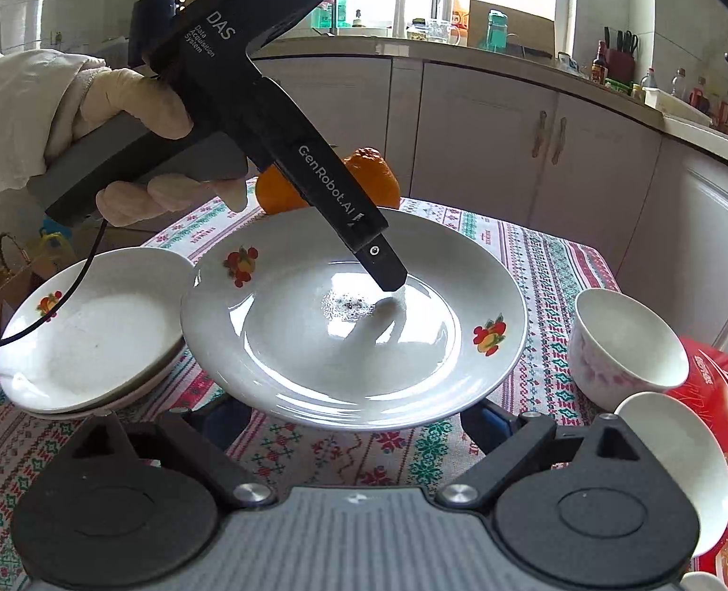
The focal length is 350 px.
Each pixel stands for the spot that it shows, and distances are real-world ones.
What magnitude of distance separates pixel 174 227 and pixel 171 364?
0.264 m

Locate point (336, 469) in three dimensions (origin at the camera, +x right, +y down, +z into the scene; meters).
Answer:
(-0.014, 0.092, 0.170)

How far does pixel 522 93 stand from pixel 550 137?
148mm

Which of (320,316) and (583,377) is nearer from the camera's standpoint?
(320,316)

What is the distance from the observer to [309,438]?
0.607 ft

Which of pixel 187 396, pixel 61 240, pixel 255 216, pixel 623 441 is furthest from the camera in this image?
pixel 61 240

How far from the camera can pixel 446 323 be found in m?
0.171

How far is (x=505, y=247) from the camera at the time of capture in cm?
40.0

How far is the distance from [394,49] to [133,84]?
0.882 metres

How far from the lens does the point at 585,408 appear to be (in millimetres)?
209

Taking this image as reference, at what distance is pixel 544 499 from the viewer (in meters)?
0.050

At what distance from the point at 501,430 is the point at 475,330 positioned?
6.8 centimetres

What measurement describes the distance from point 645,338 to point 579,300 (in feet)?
0.253

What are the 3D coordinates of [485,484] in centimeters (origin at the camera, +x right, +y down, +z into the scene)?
(2.4, 3.6, 5.8)

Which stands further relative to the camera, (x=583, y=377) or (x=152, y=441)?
(x=583, y=377)

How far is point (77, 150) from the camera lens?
0.127 m

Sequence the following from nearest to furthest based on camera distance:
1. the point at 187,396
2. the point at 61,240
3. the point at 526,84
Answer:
the point at 187,396 < the point at 526,84 < the point at 61,240

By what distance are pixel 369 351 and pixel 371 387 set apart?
0.062 feet

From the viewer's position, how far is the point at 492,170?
923mm

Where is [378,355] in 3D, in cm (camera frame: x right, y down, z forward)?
(0.7, 2.7, 15.7)

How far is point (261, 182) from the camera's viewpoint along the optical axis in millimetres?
386

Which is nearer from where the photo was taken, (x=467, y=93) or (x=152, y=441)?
(x=152, y=441)

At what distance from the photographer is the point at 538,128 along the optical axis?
2.669 feet
